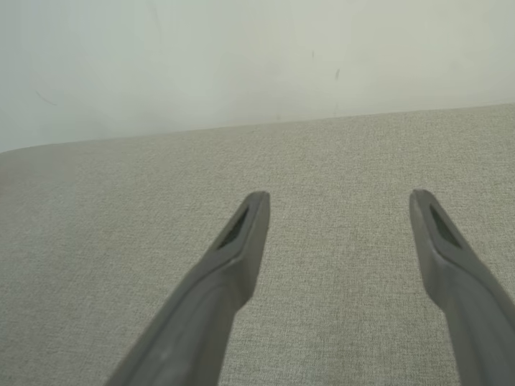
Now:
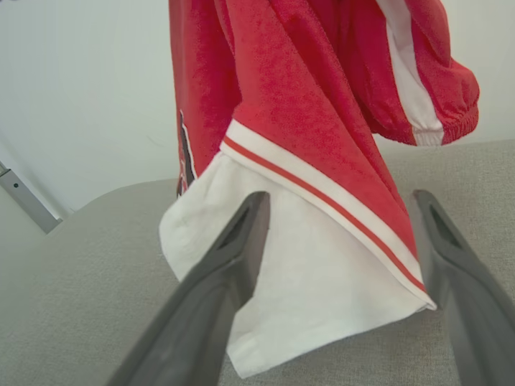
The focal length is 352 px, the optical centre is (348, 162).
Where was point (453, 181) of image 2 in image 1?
[371, 151]
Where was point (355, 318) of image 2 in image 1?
hidden
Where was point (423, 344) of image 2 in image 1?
[316, 335]
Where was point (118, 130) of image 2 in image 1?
out of view
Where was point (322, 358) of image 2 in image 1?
hidden
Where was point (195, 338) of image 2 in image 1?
on the gripper
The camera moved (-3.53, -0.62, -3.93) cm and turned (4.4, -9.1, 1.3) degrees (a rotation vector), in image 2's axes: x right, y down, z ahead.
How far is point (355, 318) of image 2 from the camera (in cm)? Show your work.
Match in image 1: hidden, so can't triangulate
Depth by eye: about 20.2 cm
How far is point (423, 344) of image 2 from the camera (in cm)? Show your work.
Match in image 1: (316, 335)
Lens distortion: small
With the camera's turn undone = (316, 335) rotated by (-4.4, 9.1, -1.3) degrees = (376, 370)
Disparity in x = 376 - 423 = -47 px
Pixels from centre = 376 - 348 = 28 px
Depth = (focal length * move right - pixels from centre * move ahead) / disparity = (352 * (-3.53) - 28 * (-3.93)) / (-47) = (-1242.56 - (-110.04)) / (-47) = -1132.52 / (-47) = 24.1 cm
